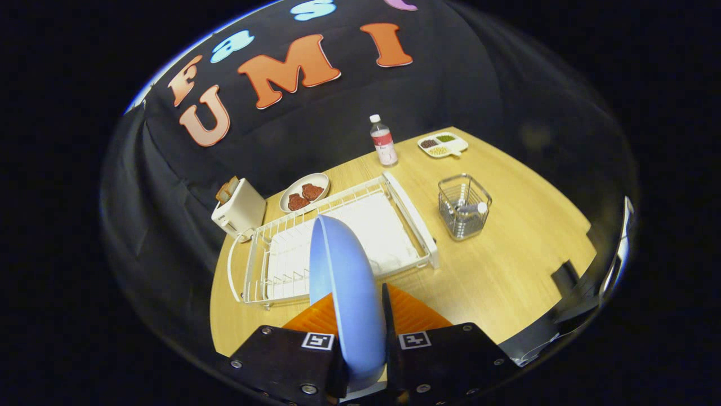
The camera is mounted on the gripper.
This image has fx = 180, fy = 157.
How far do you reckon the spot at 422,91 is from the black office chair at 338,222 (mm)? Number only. not visible
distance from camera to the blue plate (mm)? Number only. 89
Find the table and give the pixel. 507,270
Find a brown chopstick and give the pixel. not found
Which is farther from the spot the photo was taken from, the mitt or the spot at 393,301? can't see any mitt
